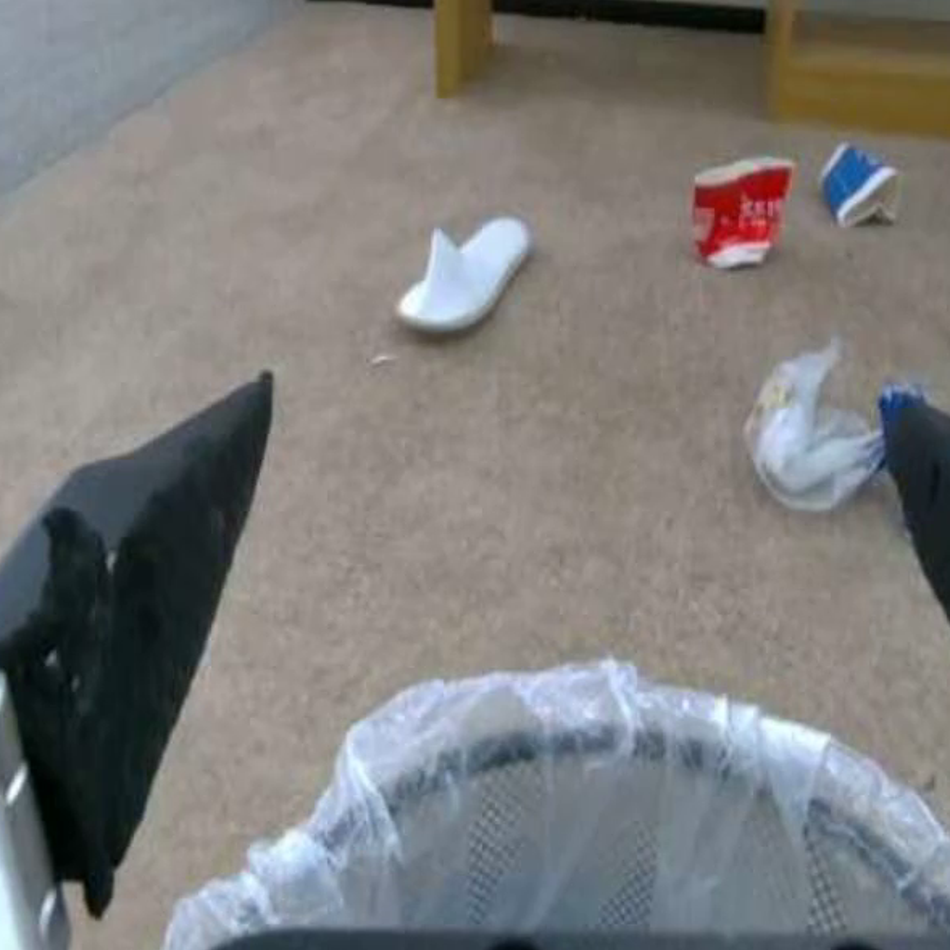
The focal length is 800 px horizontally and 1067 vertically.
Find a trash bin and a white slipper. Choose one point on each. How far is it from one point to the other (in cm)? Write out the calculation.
Trash bin: at (571, 797), depth: about 23.3 cm
White slipper: at (465, 281), depth: about 96.7 cm
Offset across the image: about 23.1 cm
Depth offset = 96.7 - 23.3 = 73.4 cm
Distance = sqrt(offset across the image^2 + depth offset^2) = sqrt(23.1^2 + 73.4^2) = 76.9 cm
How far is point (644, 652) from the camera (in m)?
0.618
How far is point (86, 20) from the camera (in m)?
1.985
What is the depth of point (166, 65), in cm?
172.3
